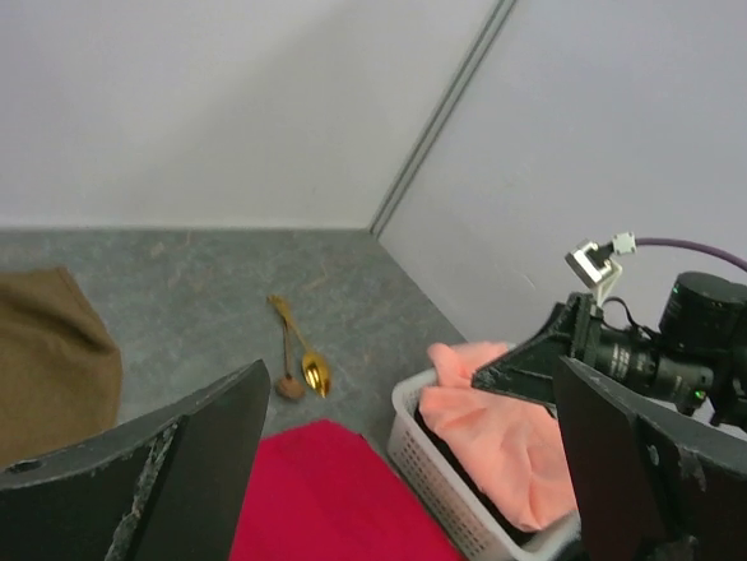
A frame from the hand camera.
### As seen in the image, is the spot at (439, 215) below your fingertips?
no

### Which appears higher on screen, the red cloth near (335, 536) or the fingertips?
the fingertips

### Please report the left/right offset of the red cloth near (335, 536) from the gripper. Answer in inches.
left: 3.2

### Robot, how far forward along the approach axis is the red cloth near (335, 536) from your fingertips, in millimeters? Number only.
69

